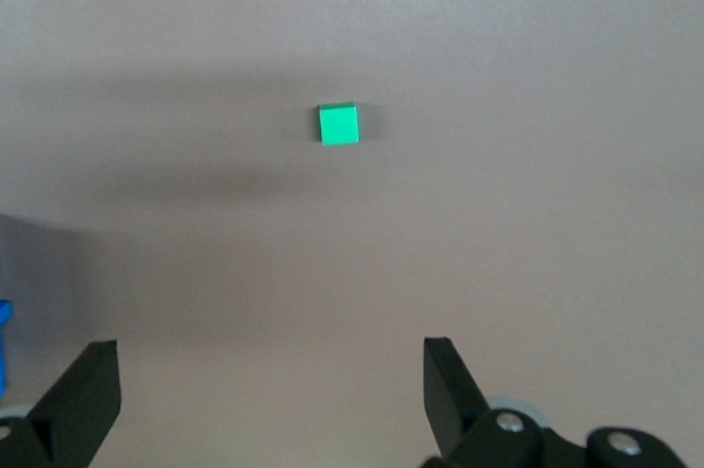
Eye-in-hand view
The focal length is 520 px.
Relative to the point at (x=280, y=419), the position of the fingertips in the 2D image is higher.
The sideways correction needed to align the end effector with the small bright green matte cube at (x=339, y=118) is 5 cm to the right.
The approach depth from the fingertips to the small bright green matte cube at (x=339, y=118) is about 35 cm.
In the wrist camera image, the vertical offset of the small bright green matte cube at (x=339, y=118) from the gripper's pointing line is 6 cm up.
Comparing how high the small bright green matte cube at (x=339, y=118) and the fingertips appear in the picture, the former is higher.
